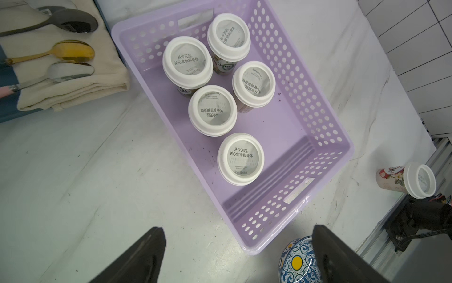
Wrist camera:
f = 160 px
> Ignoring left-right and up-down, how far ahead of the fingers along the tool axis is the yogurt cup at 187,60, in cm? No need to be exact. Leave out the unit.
19
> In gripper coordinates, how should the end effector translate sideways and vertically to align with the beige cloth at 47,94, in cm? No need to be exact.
25 to the left / 5 up
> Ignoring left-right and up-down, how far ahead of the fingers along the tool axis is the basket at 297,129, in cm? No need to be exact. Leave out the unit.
27
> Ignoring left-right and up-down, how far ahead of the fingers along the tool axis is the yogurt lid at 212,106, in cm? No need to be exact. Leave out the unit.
16
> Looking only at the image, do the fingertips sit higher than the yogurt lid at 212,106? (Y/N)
N
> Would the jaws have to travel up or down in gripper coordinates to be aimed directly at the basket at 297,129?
down
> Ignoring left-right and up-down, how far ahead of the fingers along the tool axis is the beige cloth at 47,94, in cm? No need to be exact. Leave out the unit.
15
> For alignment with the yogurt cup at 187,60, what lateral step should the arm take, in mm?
64 to the left
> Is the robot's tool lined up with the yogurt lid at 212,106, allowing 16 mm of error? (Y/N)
N
